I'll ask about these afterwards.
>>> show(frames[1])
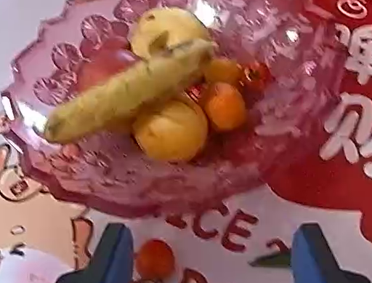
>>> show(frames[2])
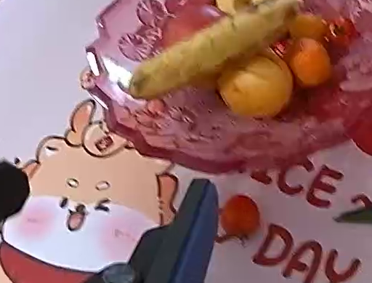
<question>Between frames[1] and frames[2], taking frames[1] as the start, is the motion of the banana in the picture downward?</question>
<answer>no</answer>
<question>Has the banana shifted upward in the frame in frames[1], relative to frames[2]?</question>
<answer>no</answer>
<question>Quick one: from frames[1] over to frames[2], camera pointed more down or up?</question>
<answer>down</answer>
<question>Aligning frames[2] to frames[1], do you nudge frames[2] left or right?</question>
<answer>left</answer>
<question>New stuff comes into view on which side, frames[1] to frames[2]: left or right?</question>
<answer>left</answer>
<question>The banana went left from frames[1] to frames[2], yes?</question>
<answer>no</answer>
